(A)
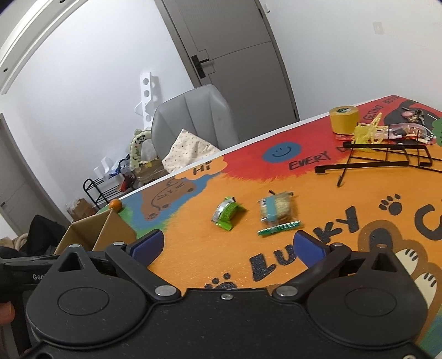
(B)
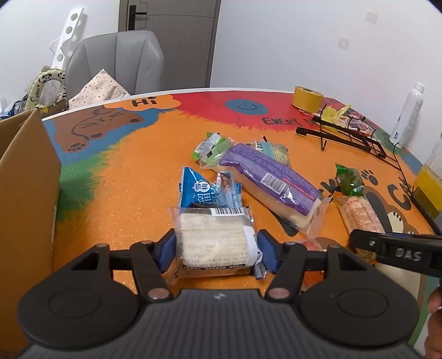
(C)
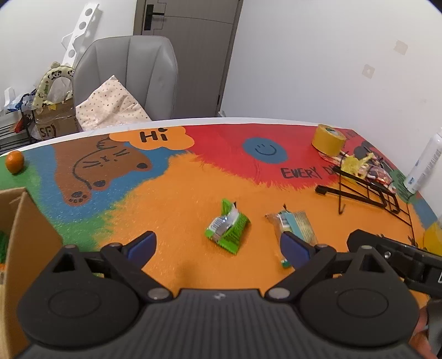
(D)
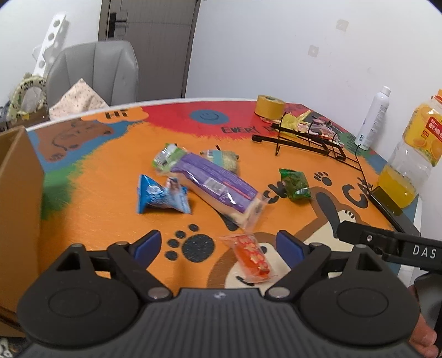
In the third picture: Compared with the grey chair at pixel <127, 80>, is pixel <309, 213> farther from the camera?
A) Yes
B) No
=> B)
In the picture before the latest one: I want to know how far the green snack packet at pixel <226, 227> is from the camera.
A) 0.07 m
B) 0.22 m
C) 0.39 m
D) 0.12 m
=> B)
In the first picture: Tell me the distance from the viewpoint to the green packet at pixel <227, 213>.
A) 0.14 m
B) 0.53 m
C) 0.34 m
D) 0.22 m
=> C)
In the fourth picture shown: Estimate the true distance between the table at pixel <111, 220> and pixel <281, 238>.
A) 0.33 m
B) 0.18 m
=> B)
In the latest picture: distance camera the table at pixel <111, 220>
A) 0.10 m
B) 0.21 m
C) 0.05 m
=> B)
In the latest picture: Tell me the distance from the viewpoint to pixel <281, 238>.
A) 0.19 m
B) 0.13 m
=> B)
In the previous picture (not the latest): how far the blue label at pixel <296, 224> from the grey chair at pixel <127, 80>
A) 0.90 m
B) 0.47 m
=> A)
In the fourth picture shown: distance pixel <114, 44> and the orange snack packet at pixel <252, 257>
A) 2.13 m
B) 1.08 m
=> B)
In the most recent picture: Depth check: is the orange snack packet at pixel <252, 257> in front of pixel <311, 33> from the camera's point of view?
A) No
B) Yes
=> B)
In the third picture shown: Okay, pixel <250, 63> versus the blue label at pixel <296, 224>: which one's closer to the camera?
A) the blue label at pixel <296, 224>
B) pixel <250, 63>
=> A)
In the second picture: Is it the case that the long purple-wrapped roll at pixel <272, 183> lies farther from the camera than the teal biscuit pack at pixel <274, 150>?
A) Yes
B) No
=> B)
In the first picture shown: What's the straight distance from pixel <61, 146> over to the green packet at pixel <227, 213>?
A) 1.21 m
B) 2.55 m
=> B)
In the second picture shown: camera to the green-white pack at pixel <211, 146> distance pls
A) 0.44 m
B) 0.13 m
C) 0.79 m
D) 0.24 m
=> D)
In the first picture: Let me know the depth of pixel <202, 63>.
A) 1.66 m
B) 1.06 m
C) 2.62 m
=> A)
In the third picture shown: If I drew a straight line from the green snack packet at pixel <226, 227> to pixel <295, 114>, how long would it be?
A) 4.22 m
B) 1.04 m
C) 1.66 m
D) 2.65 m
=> B)
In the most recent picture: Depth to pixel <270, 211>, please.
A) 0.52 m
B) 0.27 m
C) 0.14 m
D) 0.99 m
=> B)
